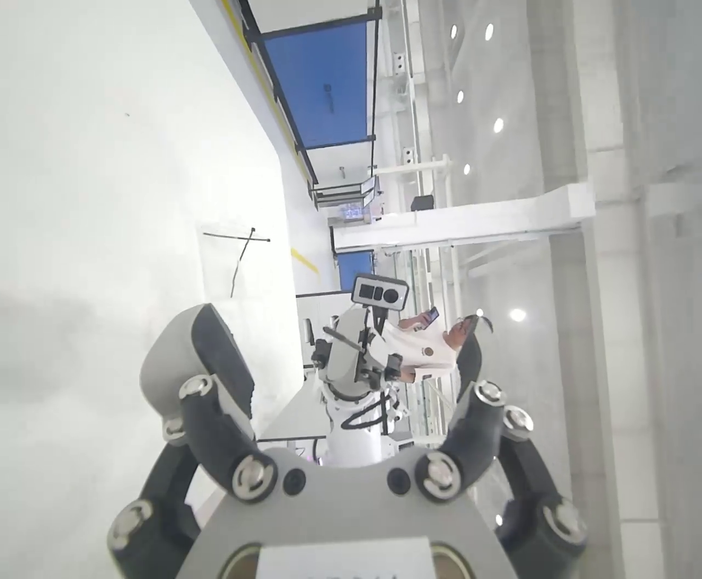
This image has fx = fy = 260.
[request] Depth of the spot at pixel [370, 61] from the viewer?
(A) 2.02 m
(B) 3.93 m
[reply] A
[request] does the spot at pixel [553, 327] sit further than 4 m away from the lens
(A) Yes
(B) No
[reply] B
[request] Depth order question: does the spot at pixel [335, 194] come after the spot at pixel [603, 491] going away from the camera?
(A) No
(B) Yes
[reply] B
